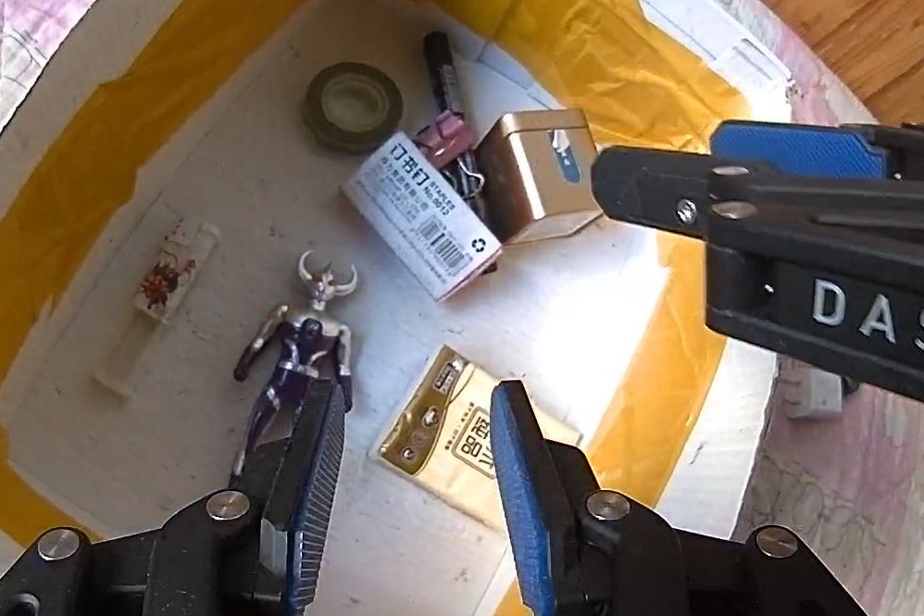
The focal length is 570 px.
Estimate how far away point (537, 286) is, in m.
0.28
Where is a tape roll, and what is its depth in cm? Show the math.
Position in the image: (354, 103)
Endpoints: (303, 100), (401, 118)
Apparent size = √((401 − 303)² + (118 − 100)²) = 100 px
True size ≈ 4.8 cm
Distance = focal length × true size / apparent size = 570 × 4.8 / 100 = 27.4 cm
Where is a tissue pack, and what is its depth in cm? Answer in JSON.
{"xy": [451, 424], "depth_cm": 21.5}
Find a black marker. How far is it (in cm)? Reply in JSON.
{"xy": [443, 71], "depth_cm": 28.6}
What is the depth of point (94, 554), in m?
0.07
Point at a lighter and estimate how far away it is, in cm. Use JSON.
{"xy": [164, 284], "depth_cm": 21.6}
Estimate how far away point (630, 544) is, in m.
0.07
